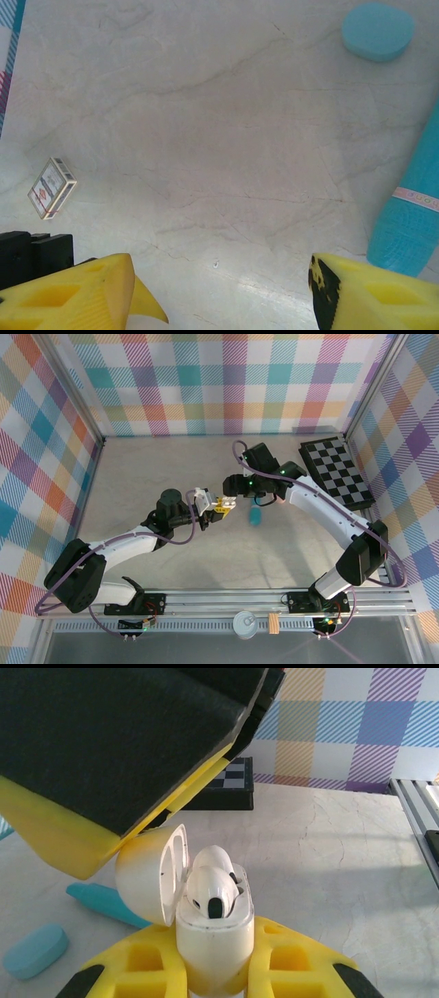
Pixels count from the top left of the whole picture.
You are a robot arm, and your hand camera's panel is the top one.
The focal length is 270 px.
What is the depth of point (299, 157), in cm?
28.6
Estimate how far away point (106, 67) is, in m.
0.417
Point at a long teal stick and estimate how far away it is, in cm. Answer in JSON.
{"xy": [412, 220], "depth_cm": 20.7}
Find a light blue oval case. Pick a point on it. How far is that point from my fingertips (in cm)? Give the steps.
Where the fingertips would meet: at (220, 268), depth ≈ 9.3 cm
Light blue oval case: at (377, 31), depth ≈ 23.9 cm
Ahead = object depth − fingertip depth = 23.9 − 9.3 = 14.6 cm
Right of the fingertips ≈ 14.2 cm
Down from the fingertips ≈ -15.5 cm
Total distance = √(ahead² + right² + down²) = √(14.6² + 14.2² + (-15.5)²) = 25.6 cm
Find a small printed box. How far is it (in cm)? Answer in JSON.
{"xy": [51, 187], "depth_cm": 43.2}
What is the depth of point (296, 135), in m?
0.289
